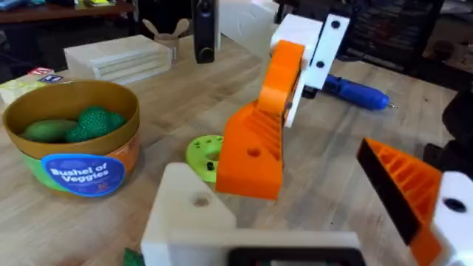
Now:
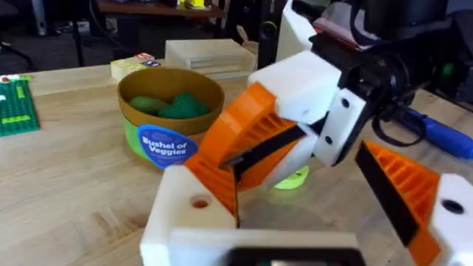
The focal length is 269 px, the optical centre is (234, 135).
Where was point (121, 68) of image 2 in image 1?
[12, 91]
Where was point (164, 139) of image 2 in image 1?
[77, 165]
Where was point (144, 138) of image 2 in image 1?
[53, 170]
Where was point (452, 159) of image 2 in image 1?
[368, 113]
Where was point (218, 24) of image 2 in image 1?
[130, 17]
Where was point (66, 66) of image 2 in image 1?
out of view
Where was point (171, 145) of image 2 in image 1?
[89, 170]
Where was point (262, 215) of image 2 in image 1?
hidden
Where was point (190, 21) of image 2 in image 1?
[99, 19]
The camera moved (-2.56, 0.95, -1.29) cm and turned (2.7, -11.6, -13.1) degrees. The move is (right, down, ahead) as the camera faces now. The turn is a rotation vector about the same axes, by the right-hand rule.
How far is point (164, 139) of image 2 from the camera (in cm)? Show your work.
In image 1: (77, 165)
Lens distortion: small
With the camera's turn undone = (77, 165) rotated by (-2.7, 11.6, 13.1) degrees = (139, 147)
Disparity in x = 139 - 164 = -25 px
Pixels from centre = 139 - 234 = -95 px
Depth = (focal length · move right - pixels from centre · move ahead) / disparity = (269 · (-2.56) - (-95) · (-1.29)) / (-25) = (-688.64 - 122.55) / (-25) = -811.19 / (-25) = 32.4 cm
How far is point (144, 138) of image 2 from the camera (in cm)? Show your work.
In image 1: (53, 170)
Lens distortion: small
With the camera's turn undone = (53, 170) rotated by (-2.7, 11.6, 13.1) degrees = (119, 147)
Disparity in x = 119 - 144 = -25 px
Pixels from centre = 119 - 234 = -115 px
Depth = (focal length · move right - pixels from centre · move ahead) / disparity = (269 · (-2.56) - (-115) · (-1.29)) / (-25) = (-688.64 - 148.35) / (-25) = -836.99 / (-25) = 33.5 cm
